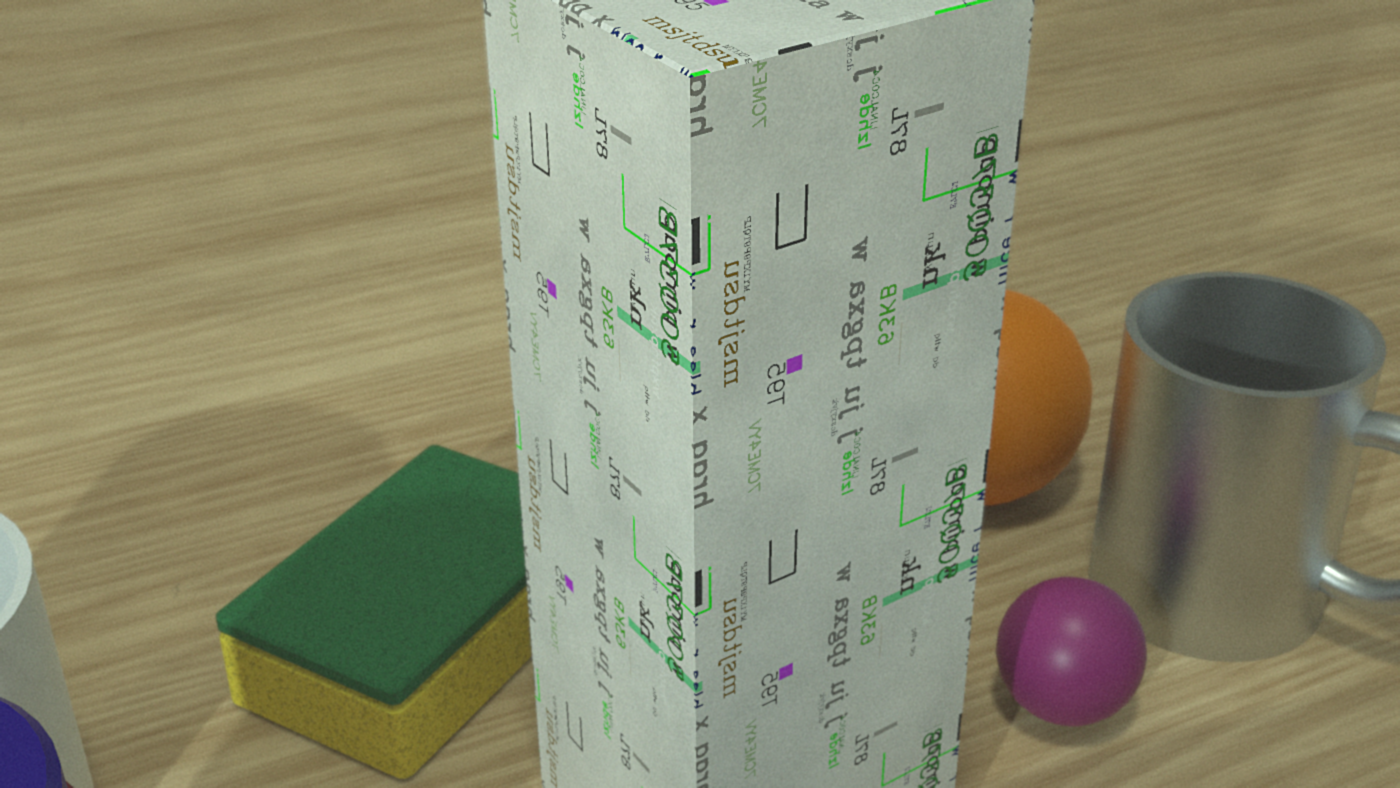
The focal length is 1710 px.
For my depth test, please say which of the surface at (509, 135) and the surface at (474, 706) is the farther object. The surface at (474, 706).
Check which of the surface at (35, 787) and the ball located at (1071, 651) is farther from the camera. The ball located at (1071, 651).
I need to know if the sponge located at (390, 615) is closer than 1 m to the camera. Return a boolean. True
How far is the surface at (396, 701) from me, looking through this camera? Approximately 0.432 m.
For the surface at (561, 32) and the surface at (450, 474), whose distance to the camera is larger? The surface at (450, 474).
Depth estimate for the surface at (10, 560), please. Approximately 0.411 m.
